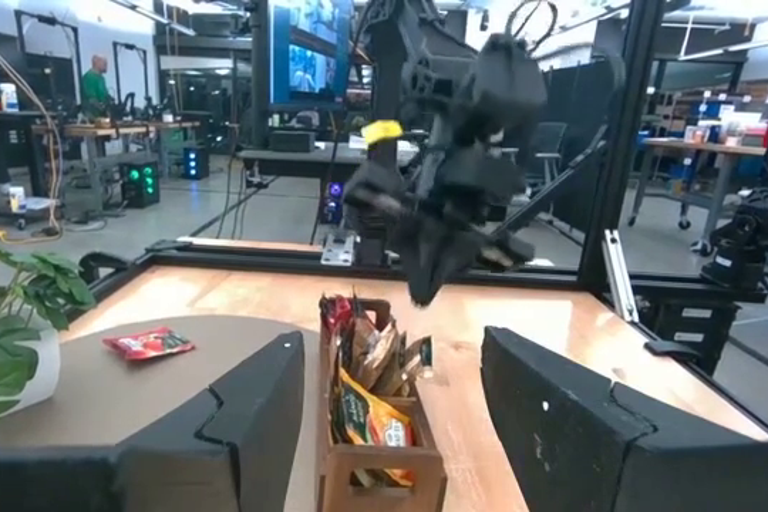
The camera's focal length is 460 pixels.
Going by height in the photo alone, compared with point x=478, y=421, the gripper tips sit higher.
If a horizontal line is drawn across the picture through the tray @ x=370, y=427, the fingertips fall above it.
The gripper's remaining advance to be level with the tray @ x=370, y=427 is 0.152 m.
